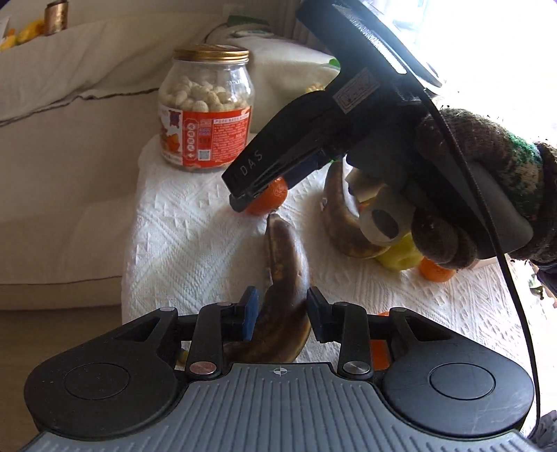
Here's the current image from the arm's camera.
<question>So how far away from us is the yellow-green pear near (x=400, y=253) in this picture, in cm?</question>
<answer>21.7</answer>
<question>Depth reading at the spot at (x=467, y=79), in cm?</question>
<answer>165.3</answer>
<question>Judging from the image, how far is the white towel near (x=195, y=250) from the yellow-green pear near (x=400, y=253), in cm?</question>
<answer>18.2</answer>
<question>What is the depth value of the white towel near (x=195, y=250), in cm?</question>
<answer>21.8</answer>
